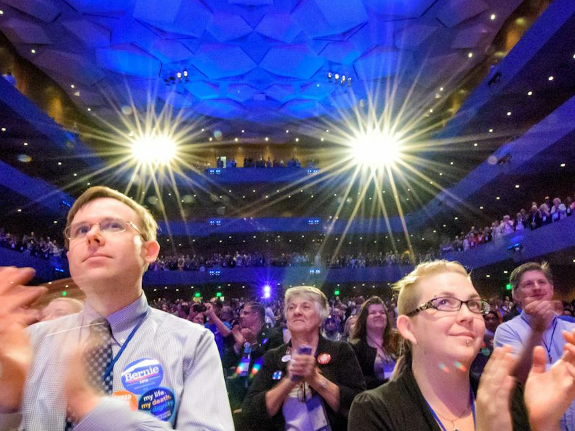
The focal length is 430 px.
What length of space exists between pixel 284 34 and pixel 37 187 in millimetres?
12061

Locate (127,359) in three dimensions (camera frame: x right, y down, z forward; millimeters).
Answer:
(-487, 439, 1258)

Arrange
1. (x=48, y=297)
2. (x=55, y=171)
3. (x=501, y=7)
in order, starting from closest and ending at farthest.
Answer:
1. (x=48, y=297)
2. (x=501, y=7)
3. (x=55, y=171)

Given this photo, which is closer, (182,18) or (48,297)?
(48,297)

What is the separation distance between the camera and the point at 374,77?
21955 mm

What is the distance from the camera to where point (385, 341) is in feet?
13.9

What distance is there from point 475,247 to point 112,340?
19.4 metres

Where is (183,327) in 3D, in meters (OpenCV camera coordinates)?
(-0.34, 0.37, 1.37)

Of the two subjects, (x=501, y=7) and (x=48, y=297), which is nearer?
(x=48, y=297)

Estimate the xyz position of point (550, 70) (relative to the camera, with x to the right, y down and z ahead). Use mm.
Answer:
(8689, -4714, 15171)

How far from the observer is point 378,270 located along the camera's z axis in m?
24.2

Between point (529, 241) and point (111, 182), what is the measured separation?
66.5 feet

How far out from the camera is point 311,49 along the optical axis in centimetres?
1981

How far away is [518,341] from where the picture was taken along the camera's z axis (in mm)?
2978

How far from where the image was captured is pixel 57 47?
1847 centimetres

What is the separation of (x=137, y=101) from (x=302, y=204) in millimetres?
11582

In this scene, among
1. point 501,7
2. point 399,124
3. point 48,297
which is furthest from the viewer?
point 399,124

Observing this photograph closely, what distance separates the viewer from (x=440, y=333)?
4.60 ft

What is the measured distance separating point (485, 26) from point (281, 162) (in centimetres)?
1283

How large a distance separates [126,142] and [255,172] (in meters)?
7.59

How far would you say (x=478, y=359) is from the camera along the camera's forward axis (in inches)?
138

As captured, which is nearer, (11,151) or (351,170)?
(11,151)

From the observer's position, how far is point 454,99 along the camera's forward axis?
890 inches
